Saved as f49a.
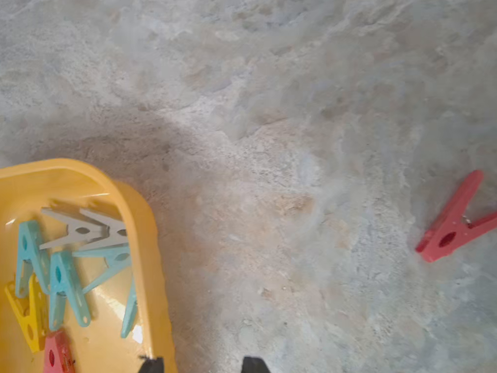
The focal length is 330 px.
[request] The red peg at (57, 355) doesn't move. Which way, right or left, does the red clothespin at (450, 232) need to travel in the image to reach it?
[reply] left
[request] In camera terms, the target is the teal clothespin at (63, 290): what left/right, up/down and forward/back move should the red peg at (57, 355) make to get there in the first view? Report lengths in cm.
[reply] 0.6 to the right, 4.6 up, 0.2 back
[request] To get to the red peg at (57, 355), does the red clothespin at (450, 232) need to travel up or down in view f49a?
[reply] down
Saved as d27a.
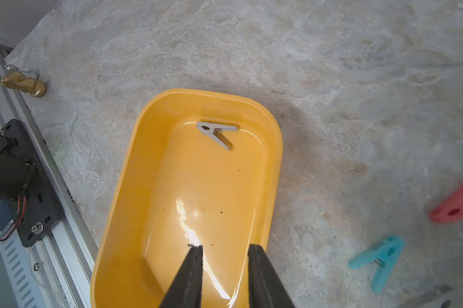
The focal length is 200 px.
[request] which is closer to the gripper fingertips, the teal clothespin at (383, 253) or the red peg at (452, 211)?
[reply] teal clothespin
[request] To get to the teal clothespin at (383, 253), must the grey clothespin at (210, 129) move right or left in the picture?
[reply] right
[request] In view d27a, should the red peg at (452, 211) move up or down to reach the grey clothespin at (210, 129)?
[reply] up
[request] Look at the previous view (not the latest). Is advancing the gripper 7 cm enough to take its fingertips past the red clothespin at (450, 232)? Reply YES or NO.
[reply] NO
